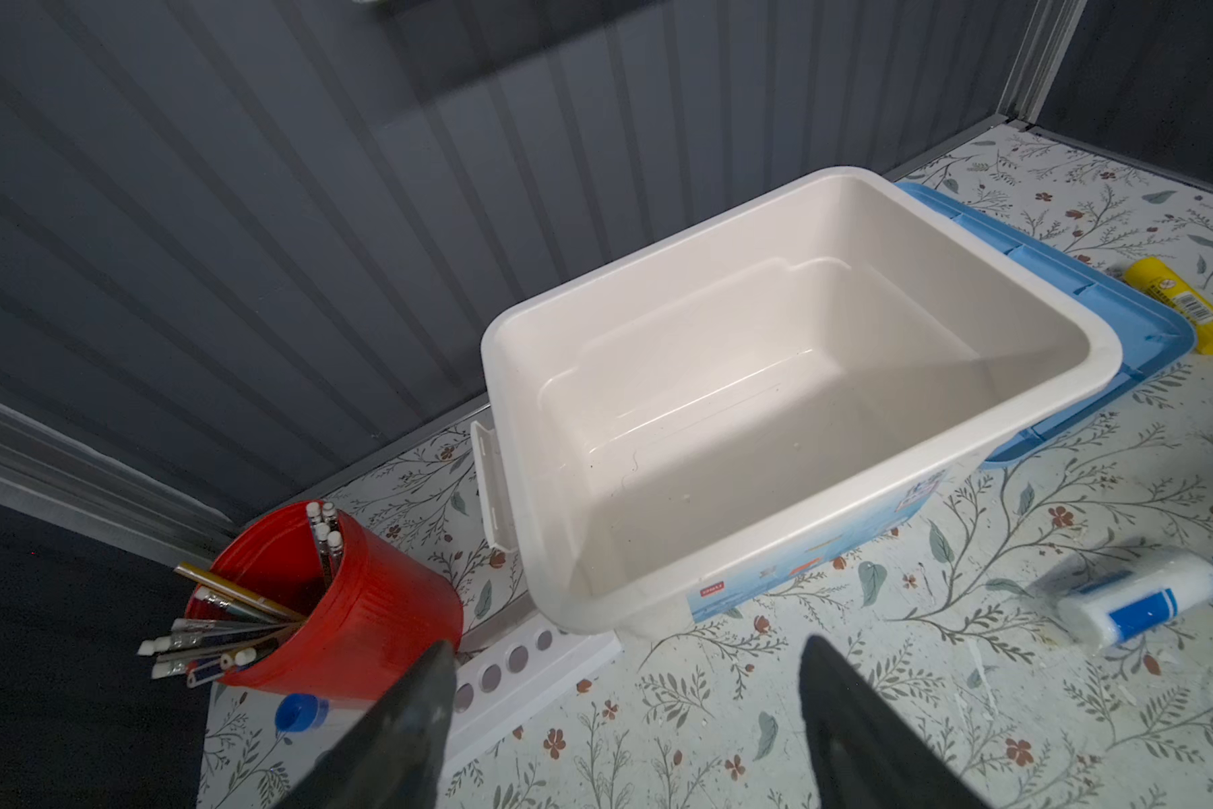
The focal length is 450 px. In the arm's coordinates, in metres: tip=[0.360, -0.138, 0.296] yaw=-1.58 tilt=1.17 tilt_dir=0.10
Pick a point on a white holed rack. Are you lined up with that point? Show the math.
White holed rack: pixel (531, 665)
Where the gripper would land if lowered vertically: (721, 763)
Offset right in the picture: about -0.122 m
Offset up in the picture: about 0.052 m
Picture right, in the arm's axes = (cos(yaw), sin(yaw)) = (cos(-1.58), sin(-1.58)) = (-0.009, -1.000)
Picture up, in the arm's axes = (-sin(yaw), cos(yaw)) = (1.000, -0.009)
Move = offset right * picture right + offset up * picture up = -0.122 * (-0.009, -1.000) + 0.052 * (1.000, -0.009) = (0.053, 0.122) m
Target = tip + move = (0.360, -0.138) + (0.053, 0.122) = (0.413, -0.016) m
Length of the move = sqrt(0.053^2 + 0.122^2) = 0.133 m
Lined up (within 0.02 m)? 0.133 >= 0.02, so no
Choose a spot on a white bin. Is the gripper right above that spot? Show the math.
White bin: pixel (628, 589)
Where the gripper would land if lowered vertically: (721, 763)
Offset right in the picture: about -0.023 m
Offset up in the picture: about 0.053 m
Picture right, in the arm's axes = (cos(yaw), sin(yaw)) = (cos(-1.58), sin(-1.58)) = (-0.009, -1.000)
Picture up, in the arm's axes = (-sin(yaw), cos(yaw)) = (1.000, -0.009)
Move = offset right * picture right + offset up * picture up = -0.023 * (-0.009, -1.000) + 0.053 * (1.000, -0.009) = (0.053, 0.023) m
Target = tip + move = (0.360, -0.138) + (0.053, 0.023) = (0.413, -0.115) m
Length of the move = sqrt(0.053^2 + 0.023^2) = 0.058 m
Lined up (within 0.02 m)? 0.058 >= 0.02, so no
